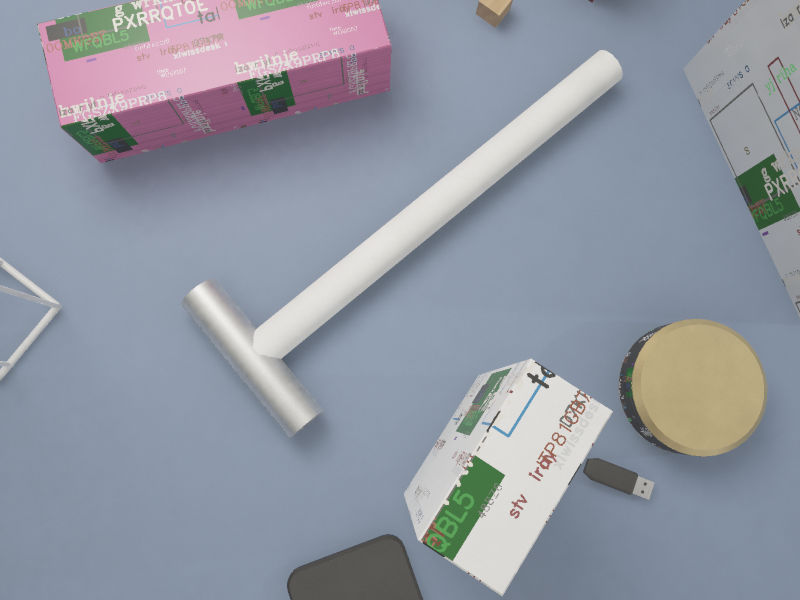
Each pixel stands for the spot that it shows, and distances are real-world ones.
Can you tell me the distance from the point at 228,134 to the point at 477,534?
12.87 inches

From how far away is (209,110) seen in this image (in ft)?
1.573

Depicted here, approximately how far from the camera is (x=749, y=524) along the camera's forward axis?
0.493 metres

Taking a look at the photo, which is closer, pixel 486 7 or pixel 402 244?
pixel 402 244

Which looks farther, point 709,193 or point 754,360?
point 709,193

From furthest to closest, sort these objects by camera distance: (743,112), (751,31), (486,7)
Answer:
1. (486,7)
2. (743,112)
3. (751,31)

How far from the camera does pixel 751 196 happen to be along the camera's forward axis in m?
0.513

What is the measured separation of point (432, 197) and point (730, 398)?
22.3 centimetres

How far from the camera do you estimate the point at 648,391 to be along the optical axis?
0.468 meters

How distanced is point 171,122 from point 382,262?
0.160m

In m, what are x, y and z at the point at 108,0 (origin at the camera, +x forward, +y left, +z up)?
(0.530, 0.203, 0.208)

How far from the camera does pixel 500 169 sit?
49.9 centimetres

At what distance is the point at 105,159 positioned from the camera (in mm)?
509

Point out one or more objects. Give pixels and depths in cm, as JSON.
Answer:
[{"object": "USB stick", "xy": [618, 478], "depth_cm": 48.7}, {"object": "can", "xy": [693, 388], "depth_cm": 46.9}]

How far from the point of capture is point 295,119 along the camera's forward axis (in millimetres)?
522

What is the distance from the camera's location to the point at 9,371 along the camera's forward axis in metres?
0.493

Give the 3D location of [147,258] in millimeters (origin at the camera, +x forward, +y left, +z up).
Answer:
(506, 168, 28)

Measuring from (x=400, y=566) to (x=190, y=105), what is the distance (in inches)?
12.30
